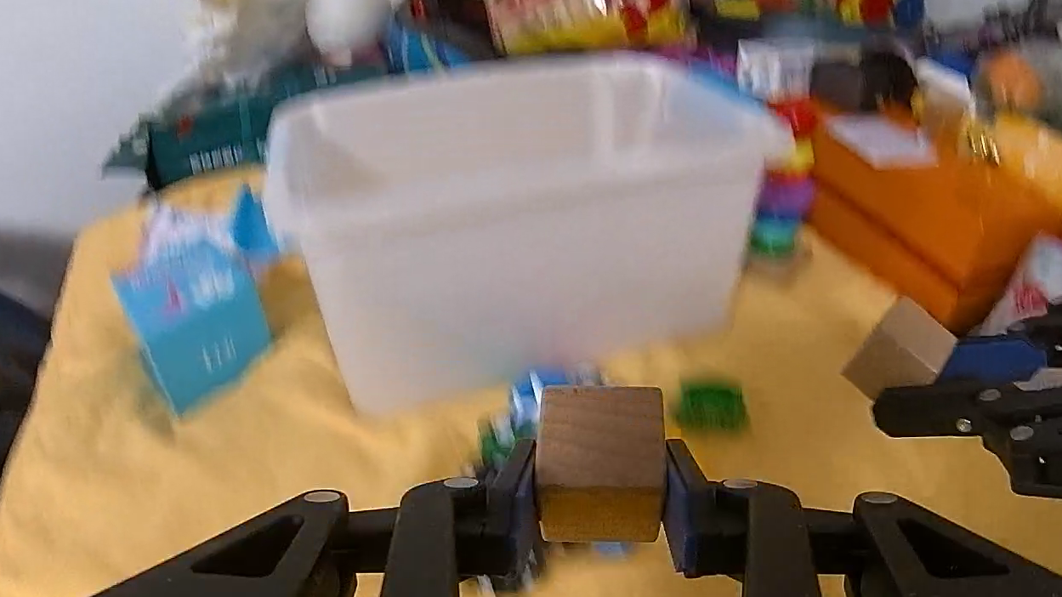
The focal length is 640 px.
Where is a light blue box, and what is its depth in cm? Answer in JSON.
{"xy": [190, 329], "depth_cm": 31.9}
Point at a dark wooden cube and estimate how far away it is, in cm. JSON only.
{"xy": [599, 460], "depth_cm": 13.8}
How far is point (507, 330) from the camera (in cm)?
33.3
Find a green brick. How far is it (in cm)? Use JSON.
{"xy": [710, 405], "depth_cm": 34.5}
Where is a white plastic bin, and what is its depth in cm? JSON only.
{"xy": [513, 234], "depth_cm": 29.6}
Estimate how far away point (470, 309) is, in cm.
31.5
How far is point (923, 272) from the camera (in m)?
0.423
